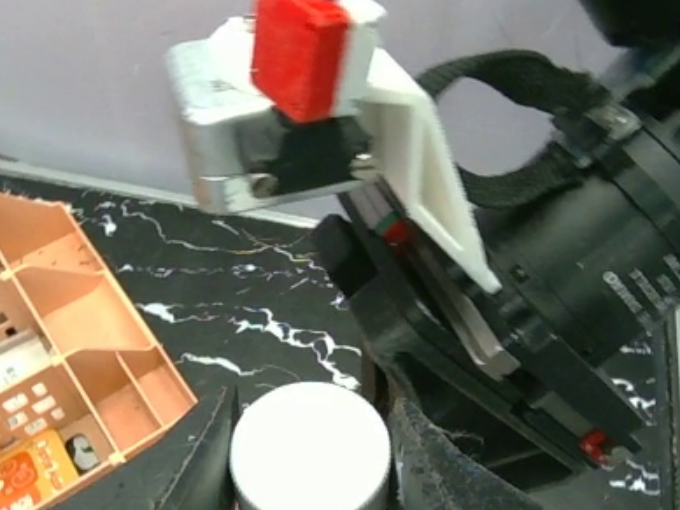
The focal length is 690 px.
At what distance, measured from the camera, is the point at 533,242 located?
173 mm

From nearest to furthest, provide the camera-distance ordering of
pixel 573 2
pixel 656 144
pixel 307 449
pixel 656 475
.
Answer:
pixel 307 449, pixel 656 144, pixel 573 2, pixel 656 475

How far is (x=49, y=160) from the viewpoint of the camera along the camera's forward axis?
0.671 meters

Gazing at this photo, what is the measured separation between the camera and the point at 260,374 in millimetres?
530

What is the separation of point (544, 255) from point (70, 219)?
469 mm

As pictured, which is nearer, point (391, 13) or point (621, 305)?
point (621, 305)

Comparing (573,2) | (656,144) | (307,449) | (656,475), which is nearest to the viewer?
(307,449)

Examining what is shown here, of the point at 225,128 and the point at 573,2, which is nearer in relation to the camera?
the point at 225,128

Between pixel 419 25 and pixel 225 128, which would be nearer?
pixel 225 128

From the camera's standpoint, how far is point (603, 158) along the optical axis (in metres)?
0.171

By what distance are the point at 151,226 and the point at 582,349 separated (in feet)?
1.609

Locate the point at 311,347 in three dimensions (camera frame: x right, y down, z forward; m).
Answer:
(-0.023, 0.075, 0.546)

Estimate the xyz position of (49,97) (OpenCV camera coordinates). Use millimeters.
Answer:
(-255, -138, 611)

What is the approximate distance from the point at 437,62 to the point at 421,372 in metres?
0.378

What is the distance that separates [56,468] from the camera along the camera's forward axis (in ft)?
1.448

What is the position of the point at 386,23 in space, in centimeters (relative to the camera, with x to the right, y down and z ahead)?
(3.2, -15.8, 49.1)

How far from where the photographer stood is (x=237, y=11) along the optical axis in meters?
0.502

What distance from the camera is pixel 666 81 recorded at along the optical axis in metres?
0.170

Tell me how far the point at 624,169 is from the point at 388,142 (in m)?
0.066

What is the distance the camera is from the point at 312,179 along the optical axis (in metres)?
0.135

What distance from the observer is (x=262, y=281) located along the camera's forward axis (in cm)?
58.1

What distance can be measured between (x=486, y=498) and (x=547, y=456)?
13.0cm
